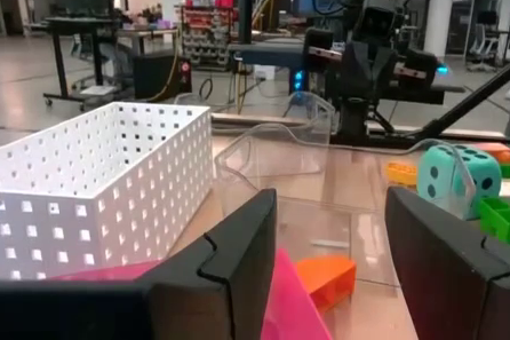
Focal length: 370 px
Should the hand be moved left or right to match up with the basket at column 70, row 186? left
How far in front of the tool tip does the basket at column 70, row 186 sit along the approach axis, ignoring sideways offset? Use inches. 11.7
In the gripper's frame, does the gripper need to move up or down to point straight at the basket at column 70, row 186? down
